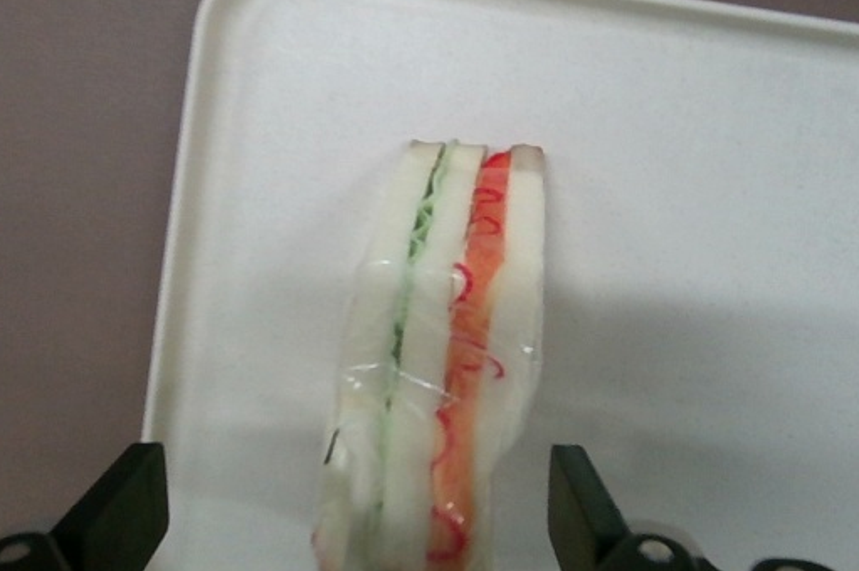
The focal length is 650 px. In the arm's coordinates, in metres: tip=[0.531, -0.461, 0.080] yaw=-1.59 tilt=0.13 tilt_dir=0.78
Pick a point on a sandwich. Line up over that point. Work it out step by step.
Sandwich: pixel (441, 370)
Spot straight below the gripper: (363, 454)
Gap right in the picture ~ 0.020 m
Gap up in the picture ~ 0.020 m
Picture right, in the arm's axes = (cos(yaw), sin(yaw)) = (cos(-1.59), sin(-1.59)) = (-0.019, -1.000)
Picture up, in the arm's axes = (-sin(yaw), cos(yaw)) = (1.000, -0.019)
Move = gap right * picture right + gap up * picture up = 0.020 * (-0.019, -1.000) + 0.020 * (1.000, -0.019) = (0.020, -0.020) m
Goal = tip + move = (0.531, -0.461) + (0.020, -0.020) = (0.551, -0.481) m
Distance to move = sqrt(0.020**2 + (-0.020)**2) = 0.028 m
Lined up before moving (within 0.02 m)? 0.028 >= 0.02, so no
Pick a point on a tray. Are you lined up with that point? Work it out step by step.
Tray: pixel (710, 168)
Spot straight below the gripper: (363, 454)
Gap right in the picture ~ 0.109 m
Gap up in the picture ~ 0.073 m
Picture right, in the arm's axes = (cos(yaw), sin(yaw)) = (cos(-1.59), sin(-1.59)) = (-0.019, -1.000)
Picture up, in the arm's axes = (-sin(yaw), cos(yaw)) = (1.000, -0.019)
Move = gap right * picture right + gap up * picture up = 0.109 * (-0.019, -1.000) + 0.073 * (1.000, -0.019) = (0.071, -0.110) m
Goal = tip + move = (0.531, -0.461) + (0.071, -0.110) = (0.602, -0.571) m
Distance to move = sqrt(0.071**2 + (-0.110)**2) = 0.131 m
Lined up (within 0.02 m)? 0.131 >= 0.02, so no
